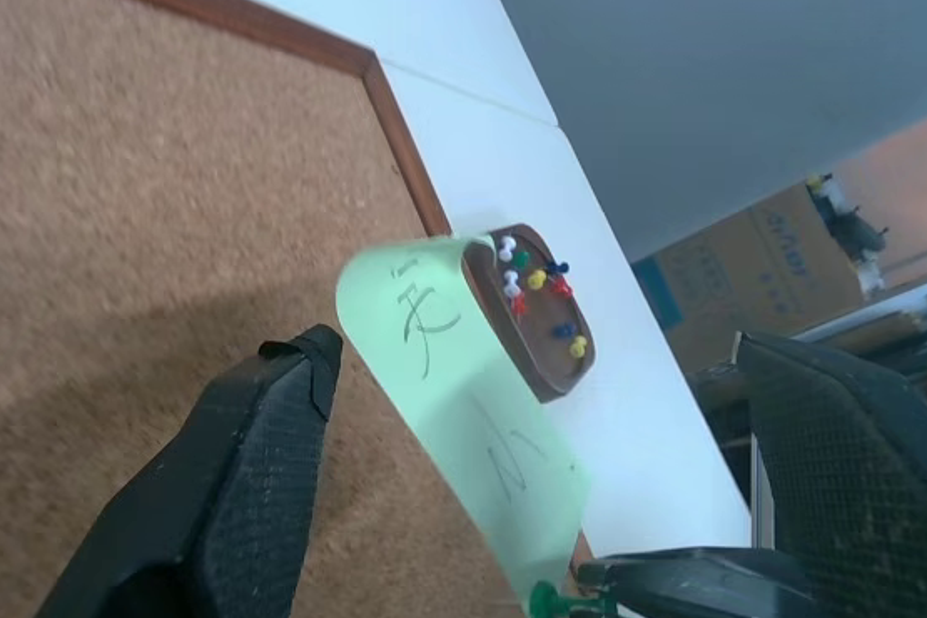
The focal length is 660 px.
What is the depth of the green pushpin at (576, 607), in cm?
10.1
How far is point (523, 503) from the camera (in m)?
0.121
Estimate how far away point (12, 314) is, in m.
0.122
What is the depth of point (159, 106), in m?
0.175
